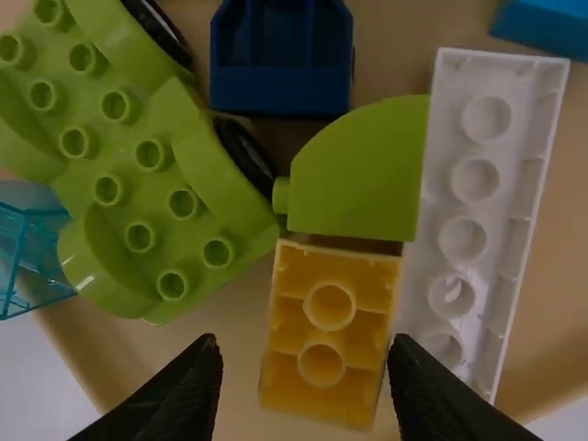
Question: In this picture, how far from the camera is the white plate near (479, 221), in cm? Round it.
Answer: 10 centimetres

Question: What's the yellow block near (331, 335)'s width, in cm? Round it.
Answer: 3 centimetres

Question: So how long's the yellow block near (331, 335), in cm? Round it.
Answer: 4 centimetres

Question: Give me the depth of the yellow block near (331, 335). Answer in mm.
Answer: 81 millimetres

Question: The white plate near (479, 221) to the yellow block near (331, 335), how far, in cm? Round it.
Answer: 5 centimetres

